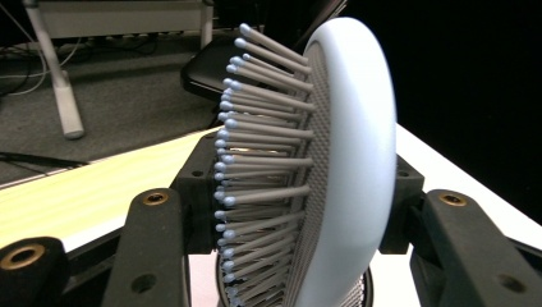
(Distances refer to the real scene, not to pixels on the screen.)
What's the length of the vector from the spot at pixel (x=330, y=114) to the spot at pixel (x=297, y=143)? 1.6 centimeters.
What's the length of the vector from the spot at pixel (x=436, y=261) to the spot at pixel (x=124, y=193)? 31.1 centimeters.
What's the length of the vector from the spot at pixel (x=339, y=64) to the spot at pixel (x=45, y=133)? 144.2 centimeters.
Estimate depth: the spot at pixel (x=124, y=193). 30.4 centimeters.
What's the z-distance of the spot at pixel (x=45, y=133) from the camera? 114.7 centimeters.
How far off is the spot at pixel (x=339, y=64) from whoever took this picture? 7.0 centimeters.
